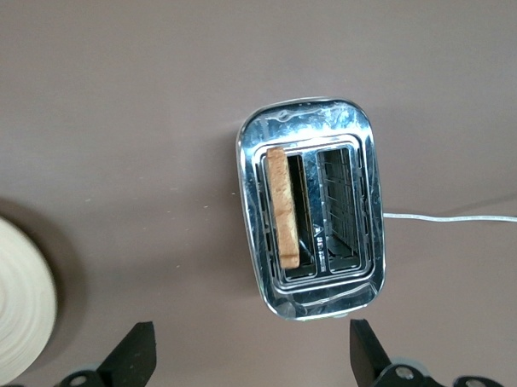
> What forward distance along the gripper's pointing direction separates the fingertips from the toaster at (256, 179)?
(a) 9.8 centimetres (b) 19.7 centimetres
(b) 19.7 centimetres
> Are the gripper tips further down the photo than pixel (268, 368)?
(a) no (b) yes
(a) no
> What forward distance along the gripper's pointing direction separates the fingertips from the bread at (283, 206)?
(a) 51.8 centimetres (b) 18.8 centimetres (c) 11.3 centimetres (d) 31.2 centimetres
(b) 18.8 centimetres
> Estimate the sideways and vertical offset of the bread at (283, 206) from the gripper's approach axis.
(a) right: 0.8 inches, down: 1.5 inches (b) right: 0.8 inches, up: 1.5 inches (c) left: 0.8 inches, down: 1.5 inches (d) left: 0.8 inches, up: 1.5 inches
(b) right: 0.8 inches, up: 1.5 inches
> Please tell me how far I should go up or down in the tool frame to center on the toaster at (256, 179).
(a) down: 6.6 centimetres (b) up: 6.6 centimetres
(b) up: 6.6 centimetres
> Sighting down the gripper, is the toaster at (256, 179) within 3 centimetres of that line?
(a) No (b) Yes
(a) No
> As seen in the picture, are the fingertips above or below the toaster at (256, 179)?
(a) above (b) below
(b) below
